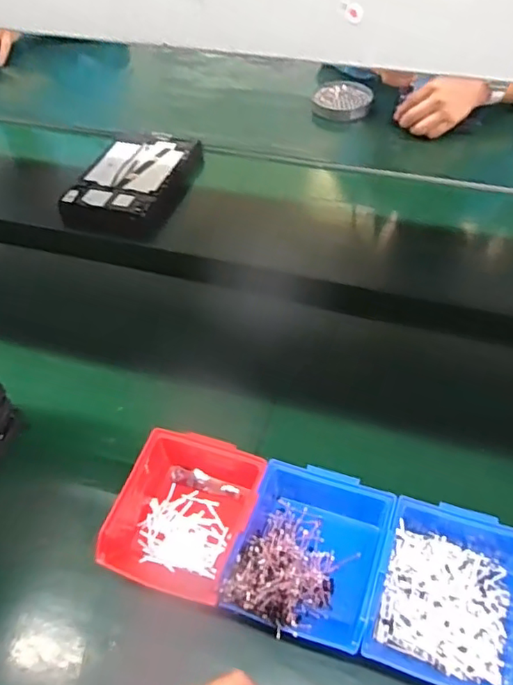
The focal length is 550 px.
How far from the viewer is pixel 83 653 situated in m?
0.456

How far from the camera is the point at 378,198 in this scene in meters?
1.181

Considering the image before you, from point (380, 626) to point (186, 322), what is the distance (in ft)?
3.729

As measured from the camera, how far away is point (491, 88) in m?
0.981

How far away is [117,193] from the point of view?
2.903ft

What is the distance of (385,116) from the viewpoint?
1050mm

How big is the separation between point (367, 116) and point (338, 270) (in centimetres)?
32.3

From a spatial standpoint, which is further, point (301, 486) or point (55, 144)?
point (55, 144)

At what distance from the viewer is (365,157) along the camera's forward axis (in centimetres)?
104.9

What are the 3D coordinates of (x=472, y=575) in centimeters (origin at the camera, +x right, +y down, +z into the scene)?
(18.9, 20.3, 45.5)

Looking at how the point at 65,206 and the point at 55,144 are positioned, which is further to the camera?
the point at 55,144

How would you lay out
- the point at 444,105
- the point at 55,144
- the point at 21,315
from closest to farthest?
the point at 444,105
the point at 21,315
the point at 55,144

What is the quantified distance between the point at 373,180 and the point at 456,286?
28.0 cm

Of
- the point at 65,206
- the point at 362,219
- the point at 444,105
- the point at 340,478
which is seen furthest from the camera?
the point at 362,219

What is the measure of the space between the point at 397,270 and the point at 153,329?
0.669 meters

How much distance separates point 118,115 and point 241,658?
1299 mm

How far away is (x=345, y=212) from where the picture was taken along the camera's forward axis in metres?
1.212

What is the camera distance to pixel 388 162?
3.378 ft

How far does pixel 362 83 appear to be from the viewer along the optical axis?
3.673ft

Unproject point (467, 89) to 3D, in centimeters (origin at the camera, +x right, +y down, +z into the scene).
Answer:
(35.3, -41.6, 97.1)

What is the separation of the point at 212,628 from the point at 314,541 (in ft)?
0.404

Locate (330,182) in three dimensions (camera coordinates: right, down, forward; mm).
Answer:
(157, -328, 1197)

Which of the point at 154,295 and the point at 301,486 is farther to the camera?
the point at 154,295
